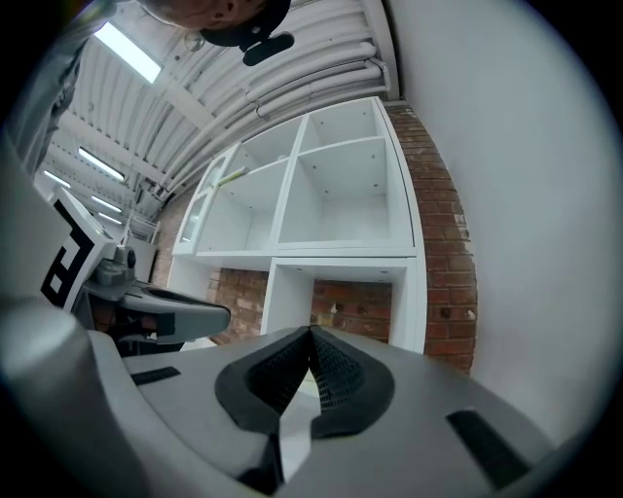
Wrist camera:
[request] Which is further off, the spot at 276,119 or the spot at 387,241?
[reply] The spot at 276,119
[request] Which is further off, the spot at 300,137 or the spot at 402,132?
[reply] The spot at 402,132
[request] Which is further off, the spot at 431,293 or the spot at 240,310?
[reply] The spot at 240,310
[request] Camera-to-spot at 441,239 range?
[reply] ~44.5 centimeters
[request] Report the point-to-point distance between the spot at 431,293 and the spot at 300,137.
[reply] ~70.7 centimeters
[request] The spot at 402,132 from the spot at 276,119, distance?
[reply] ~100.2 centimeters
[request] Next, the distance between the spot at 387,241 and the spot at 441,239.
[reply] ~41.5 centimeters
